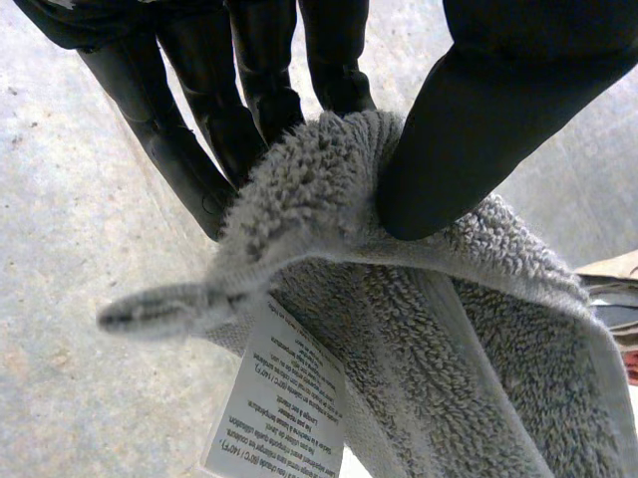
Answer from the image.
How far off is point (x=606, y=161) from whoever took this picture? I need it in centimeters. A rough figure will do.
Estimated at 129 cm.
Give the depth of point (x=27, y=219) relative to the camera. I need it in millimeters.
Point (x=27, y=219) sits about 639 mm away.
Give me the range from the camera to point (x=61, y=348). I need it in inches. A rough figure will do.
Point (x=61, y=348) sits about 25 in away.
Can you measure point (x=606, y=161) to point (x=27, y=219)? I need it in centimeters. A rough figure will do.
They're about 160 cm apart.
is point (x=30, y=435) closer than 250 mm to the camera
No
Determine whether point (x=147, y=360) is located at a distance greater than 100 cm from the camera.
No
